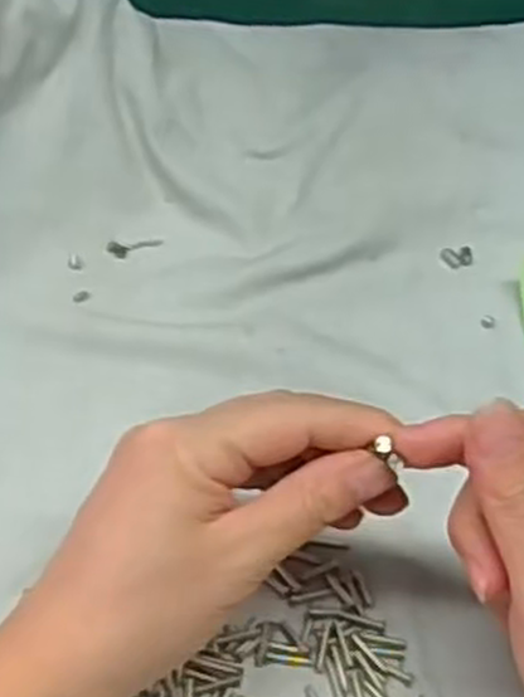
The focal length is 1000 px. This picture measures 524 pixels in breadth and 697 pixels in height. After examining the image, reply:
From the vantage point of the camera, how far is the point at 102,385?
41.2 cm

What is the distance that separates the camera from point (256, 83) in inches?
18.95

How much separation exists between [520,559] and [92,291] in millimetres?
237

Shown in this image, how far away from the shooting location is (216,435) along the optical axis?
0.928 ft

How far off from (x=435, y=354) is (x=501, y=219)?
0.079 metres

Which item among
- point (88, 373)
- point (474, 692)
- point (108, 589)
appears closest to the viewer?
point (108, 589)

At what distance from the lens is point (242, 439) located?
0.935ft

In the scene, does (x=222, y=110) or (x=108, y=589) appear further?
(x=222, y=110)

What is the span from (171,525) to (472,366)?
188 millimetres

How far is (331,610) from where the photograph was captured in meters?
0.358

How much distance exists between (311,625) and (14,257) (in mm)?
203

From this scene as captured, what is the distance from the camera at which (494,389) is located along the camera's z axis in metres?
0.412

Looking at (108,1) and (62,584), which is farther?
(108,1)

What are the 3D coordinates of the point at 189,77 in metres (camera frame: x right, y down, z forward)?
(-0.034, -0.128, 0.479)

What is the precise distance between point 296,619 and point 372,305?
14.5cm

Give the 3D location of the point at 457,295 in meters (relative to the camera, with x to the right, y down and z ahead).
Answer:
(0.085, -0.023, 0.440)

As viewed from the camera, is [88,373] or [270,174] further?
[270,174]

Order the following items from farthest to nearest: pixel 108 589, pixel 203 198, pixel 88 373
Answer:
1. pixel 203 198
2. pixel 88 373
3. pixel 108 589

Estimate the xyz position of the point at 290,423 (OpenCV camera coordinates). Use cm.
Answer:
(0.8, 2.2, 29.0)

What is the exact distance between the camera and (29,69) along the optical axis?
0.435 meters

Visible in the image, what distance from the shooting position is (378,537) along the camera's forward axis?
1.223 feet

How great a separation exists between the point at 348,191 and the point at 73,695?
26.7 centimetres

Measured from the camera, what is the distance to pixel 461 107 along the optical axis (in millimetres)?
470
